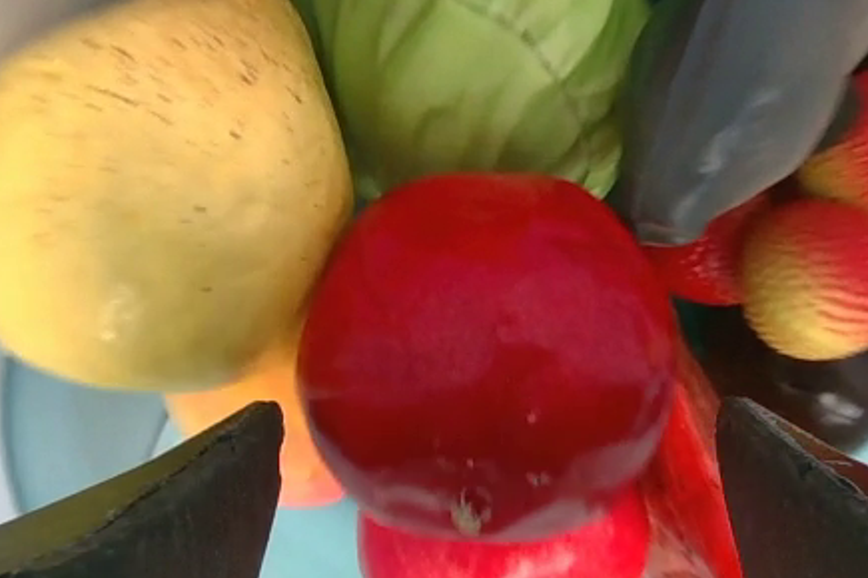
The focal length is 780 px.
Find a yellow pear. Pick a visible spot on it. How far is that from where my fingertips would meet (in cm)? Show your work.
Where the fingertips would meet: pixel (498, 417), depth ≈ 14.9 cm
Yellow pear: pixel (142, 182), depth ≈ 11.9 cm
Ahead = object depth − fingertip depth = 11.9 − 14.9 = -3.0 cm
Right of the fingertips ≈ -5.4 cm
Down from the fingertips ≈ -4.0 cm
Total distance = √(ahead² + right² + down²) = √((-3.0)² + (-5.4)² + (-4.0)²) = 7.4 cm
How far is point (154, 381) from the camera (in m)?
0.14
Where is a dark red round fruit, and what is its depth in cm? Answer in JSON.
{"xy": [481, 349], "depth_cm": 12.5}
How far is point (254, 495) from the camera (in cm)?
13.1
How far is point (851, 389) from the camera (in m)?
0.21
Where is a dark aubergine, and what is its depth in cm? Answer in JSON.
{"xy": [783, 20], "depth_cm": 15.3}
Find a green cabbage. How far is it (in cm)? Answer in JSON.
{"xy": [459, 20], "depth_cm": 15.9}
